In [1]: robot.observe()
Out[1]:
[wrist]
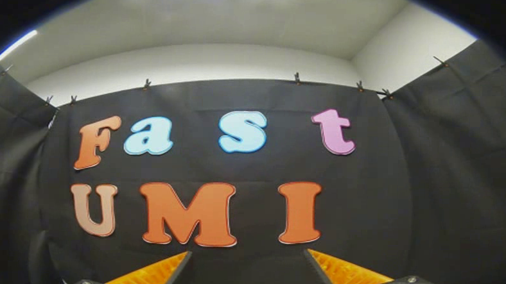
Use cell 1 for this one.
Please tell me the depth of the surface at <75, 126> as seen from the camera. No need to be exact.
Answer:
It's 81 cm away.
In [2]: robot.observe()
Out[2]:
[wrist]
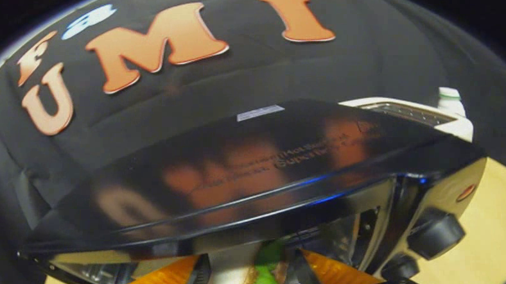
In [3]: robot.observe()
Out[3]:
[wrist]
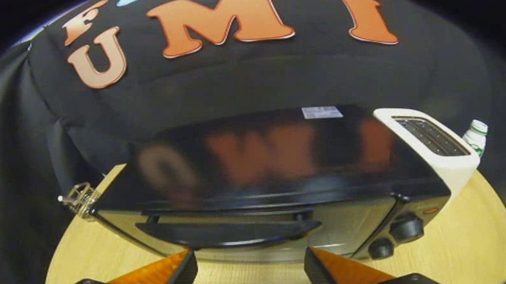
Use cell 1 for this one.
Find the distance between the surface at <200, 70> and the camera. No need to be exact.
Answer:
Estimated at 166 cm.
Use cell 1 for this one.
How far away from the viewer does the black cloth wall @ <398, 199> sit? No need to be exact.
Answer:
About 76 cm from the camera.
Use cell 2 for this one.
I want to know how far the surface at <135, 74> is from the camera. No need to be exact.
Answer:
Roughly 42 cm.
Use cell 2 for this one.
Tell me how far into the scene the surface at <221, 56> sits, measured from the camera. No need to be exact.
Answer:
Estimated at 45 cm.
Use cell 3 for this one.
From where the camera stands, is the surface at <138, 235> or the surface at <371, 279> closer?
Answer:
The surface at <371, 279> is nearer the lens.
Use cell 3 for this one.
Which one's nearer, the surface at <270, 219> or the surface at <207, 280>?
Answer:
Should be the surface at <270, 219>.
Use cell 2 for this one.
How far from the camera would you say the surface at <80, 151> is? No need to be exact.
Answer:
Estimated at 48 cm.
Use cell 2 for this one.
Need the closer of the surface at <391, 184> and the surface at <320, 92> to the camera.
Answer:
The surface at <391, 184>, I think.
